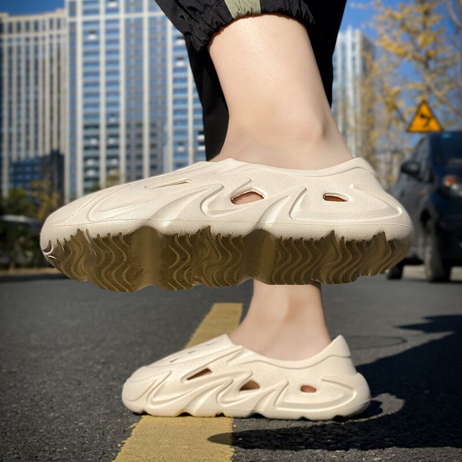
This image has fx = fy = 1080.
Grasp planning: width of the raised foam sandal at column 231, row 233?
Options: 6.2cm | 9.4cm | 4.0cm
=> 9.4cm
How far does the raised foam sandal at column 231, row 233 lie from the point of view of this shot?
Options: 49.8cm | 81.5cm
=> 81.5cm
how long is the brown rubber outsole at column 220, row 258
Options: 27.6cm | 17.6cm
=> 27.6cm
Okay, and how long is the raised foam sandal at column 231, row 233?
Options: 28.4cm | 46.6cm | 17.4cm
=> 28.4cm
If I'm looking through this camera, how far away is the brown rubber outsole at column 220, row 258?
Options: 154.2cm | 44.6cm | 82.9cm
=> 82.9cm
